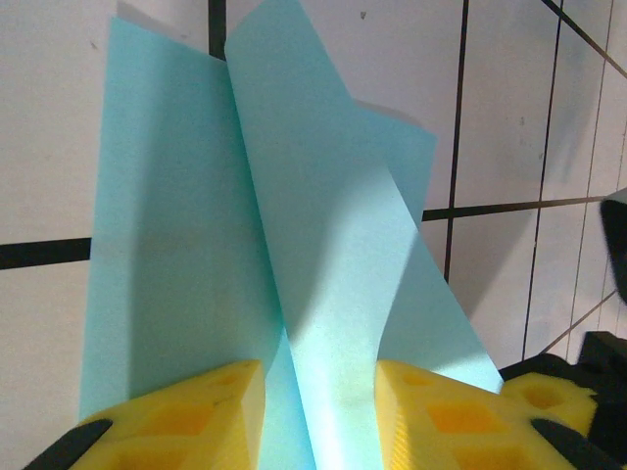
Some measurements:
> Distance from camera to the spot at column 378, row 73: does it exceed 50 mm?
yep
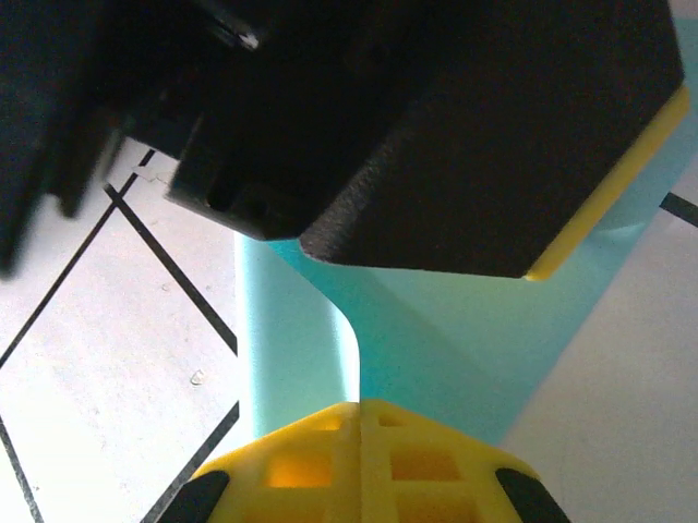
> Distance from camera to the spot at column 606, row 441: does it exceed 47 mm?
yep
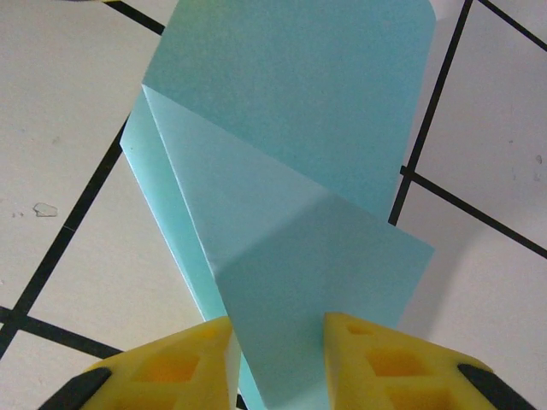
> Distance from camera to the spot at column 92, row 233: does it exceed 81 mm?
yep
